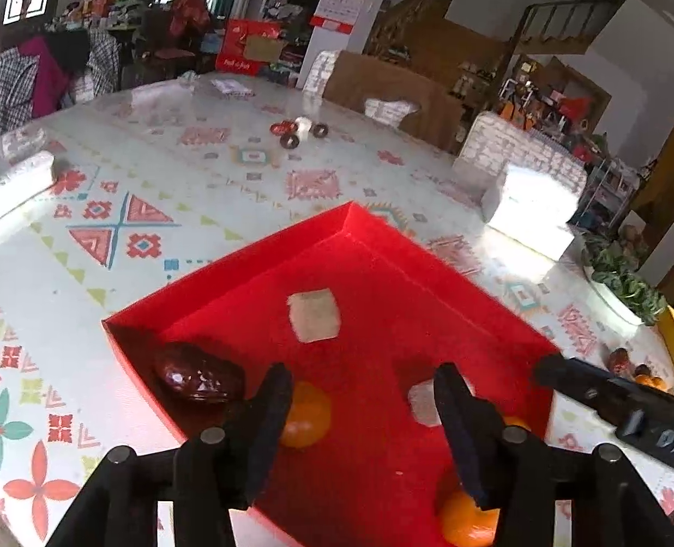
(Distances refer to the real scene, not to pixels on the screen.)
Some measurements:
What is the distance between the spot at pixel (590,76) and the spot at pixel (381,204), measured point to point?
501.3 centimetres
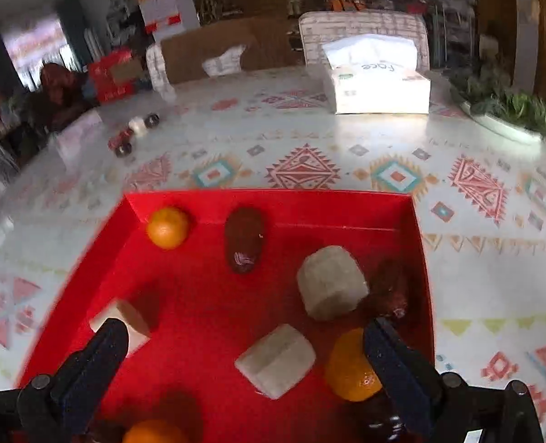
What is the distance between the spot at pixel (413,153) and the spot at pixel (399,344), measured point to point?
24.7 centimetres
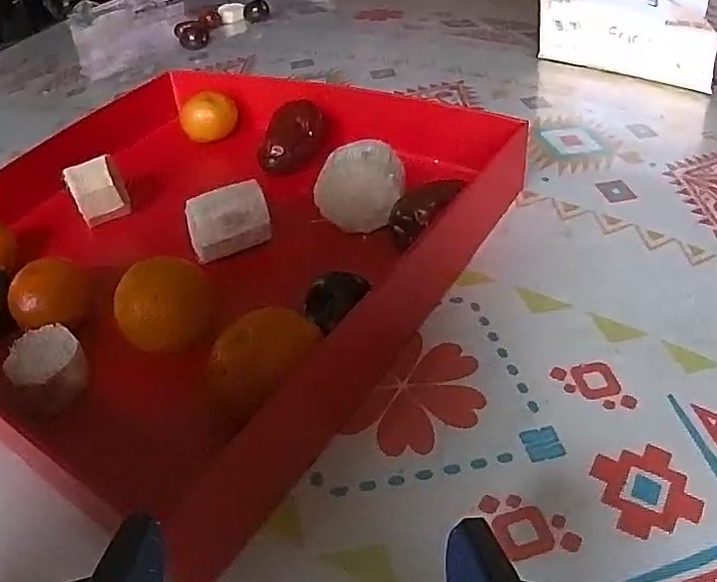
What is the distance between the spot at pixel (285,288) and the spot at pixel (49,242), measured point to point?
13.7 centimetres
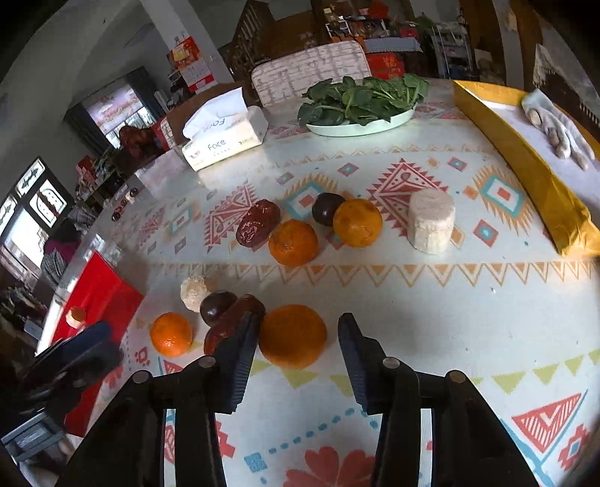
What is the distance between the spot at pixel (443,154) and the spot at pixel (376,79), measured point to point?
13.9 centimetres
